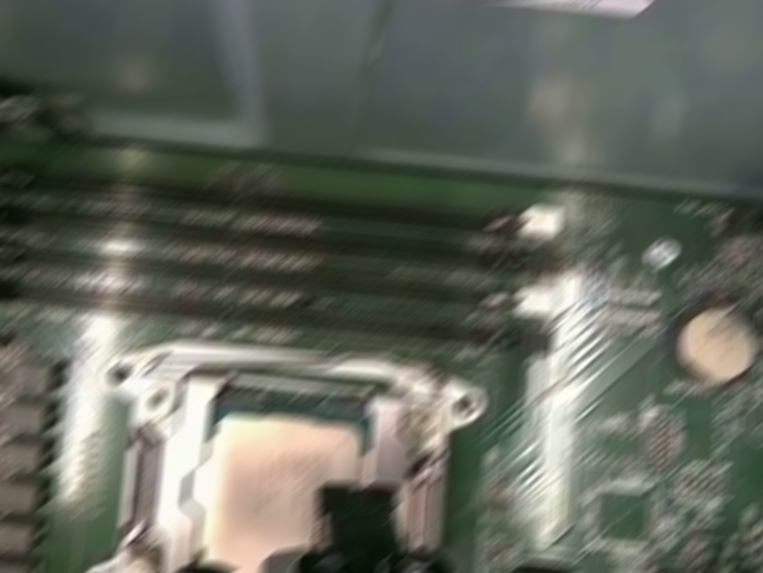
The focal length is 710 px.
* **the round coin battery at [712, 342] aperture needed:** 2.3 centimeters.
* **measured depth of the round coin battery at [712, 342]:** 18.9 centimeters.
